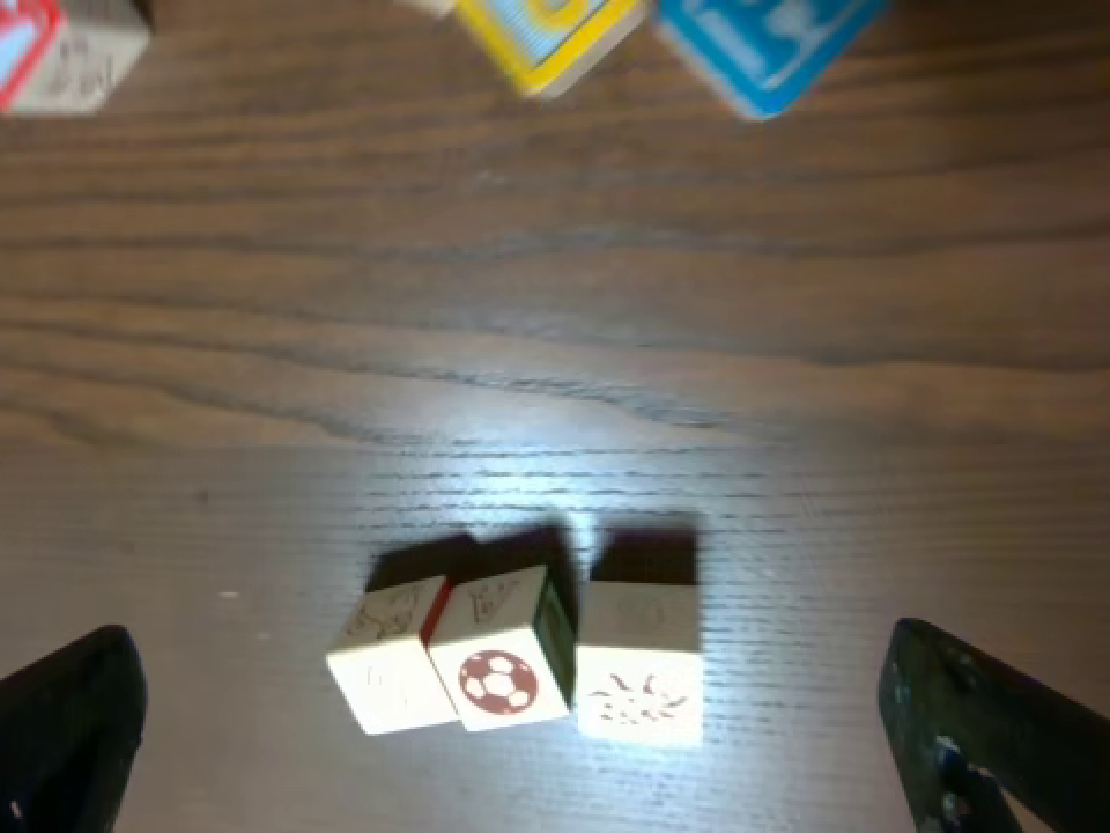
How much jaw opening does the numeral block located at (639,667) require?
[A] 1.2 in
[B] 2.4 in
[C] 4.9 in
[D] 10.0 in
A

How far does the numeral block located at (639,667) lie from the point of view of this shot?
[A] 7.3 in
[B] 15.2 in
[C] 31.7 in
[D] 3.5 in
A

